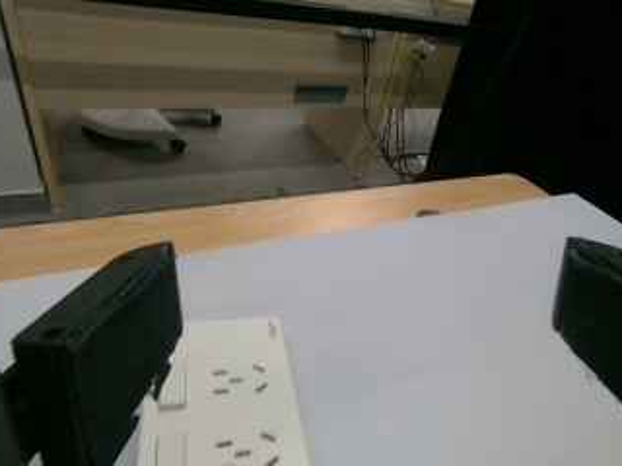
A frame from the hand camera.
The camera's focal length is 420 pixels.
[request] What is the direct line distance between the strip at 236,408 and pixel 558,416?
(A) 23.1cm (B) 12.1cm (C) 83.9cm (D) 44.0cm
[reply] (A)
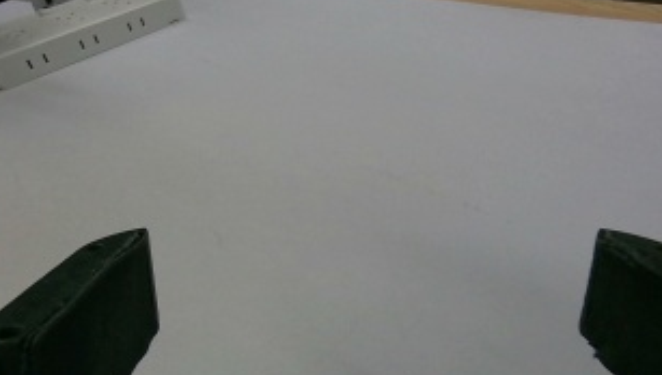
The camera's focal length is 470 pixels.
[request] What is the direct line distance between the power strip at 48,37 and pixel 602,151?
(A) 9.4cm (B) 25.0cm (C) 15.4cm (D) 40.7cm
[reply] (D)
